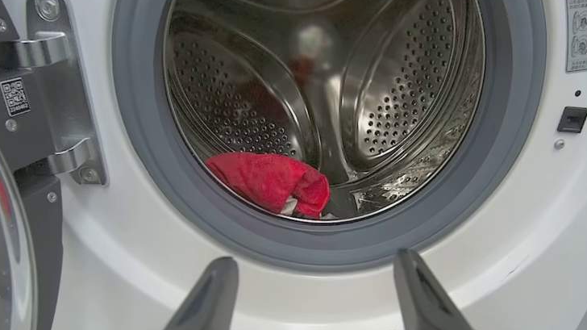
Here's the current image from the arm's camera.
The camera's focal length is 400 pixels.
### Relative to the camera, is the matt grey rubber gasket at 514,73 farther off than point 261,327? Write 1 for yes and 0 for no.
0

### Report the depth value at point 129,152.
30.4 centimetres.

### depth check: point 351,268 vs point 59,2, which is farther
Point 351,268.

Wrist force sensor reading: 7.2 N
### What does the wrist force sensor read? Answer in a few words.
It reads 7.2 N.

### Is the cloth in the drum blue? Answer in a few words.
No, it's red.

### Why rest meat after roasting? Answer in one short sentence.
Resting helps the meat keep its juices when it is cut.

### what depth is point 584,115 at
29.6 centimetres.

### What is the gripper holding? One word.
Nothing

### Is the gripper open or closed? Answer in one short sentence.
The gripper is open.

